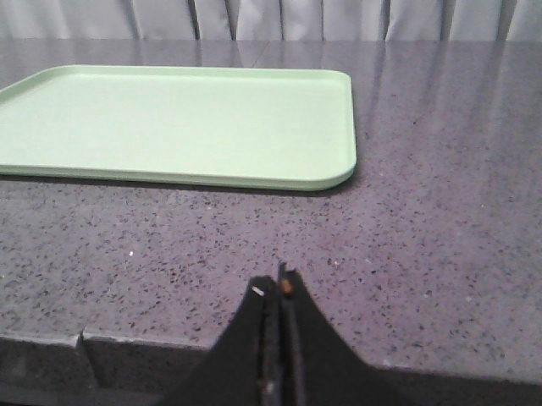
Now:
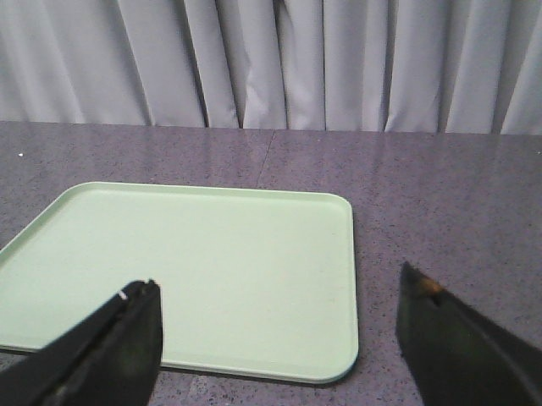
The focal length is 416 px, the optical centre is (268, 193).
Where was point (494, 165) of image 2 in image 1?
[501, 58]
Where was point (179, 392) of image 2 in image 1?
[156, 201]
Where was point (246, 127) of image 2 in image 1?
[238, 39]
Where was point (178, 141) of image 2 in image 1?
[167, 49]
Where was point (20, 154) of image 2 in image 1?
[0, 57]
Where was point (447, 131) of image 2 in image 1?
[451, 39]
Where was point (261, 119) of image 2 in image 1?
[255, 28]
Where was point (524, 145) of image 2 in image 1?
[531, 47]
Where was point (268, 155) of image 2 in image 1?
[262, 56]
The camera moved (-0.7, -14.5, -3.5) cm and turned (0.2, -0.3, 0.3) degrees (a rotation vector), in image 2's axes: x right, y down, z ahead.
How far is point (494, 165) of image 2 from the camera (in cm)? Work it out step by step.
Match in image 1: (501, 58)
Lens distortion: small
With the camera's turn undone = (501, 58) rotated by (-0.2, 0.3, -0.3) degrees = (503, 58)
Disparity in y = 58 − 165 = -107 px
Pixels from centre = 58 − 193 = -135 px
Depth = (focal length × move down − pixels from centre × move ahead) ÷ disparity = (416 × (-14.5) − (-135) × (-3.5)) ÷ (-107) = (-6032 − 472.5) ÷ (-107) = -6504.5 ÷ (-107) = 60.8 cm
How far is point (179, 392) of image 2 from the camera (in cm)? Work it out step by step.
Match in image 1: (156, 201)
Lens distortion: small
With the camera's turn undone = (156, 201) rotated by (-0.2, 0.3, -0.3) degrees = (158, 203)
Disparity in y = 203 − 392 = -189 px
Pixels from centre = 203 − 193 = 10 px
Depth = (focal length × move down − pixels from centre × move ahead) ÷ disparity = (416 × (-14.5) − 10 × (-3.5)) ÷ (-189) = (-6032 − (-35)) ÷ (-189) = -5997 ÷ (-189) = 31.7 cm
